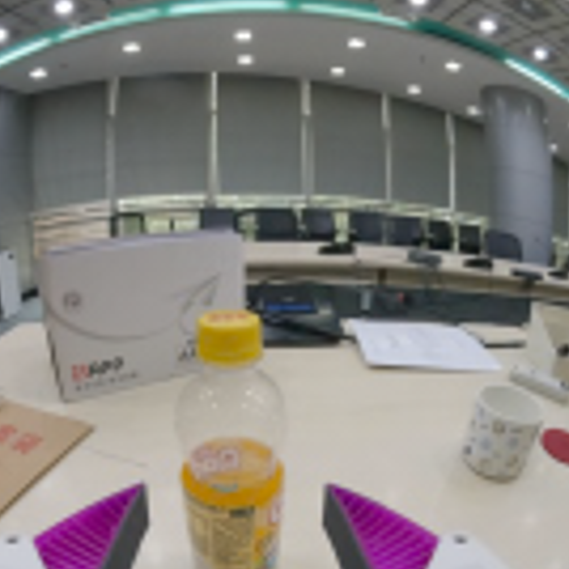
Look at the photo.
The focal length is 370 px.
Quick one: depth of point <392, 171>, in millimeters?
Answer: 5652 mm
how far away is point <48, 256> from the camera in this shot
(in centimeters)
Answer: 42 cm
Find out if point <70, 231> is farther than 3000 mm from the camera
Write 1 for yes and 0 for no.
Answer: 1
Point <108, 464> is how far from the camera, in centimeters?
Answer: 34 cm
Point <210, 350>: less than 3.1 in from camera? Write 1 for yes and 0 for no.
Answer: 0
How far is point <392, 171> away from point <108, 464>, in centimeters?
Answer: 602 cm
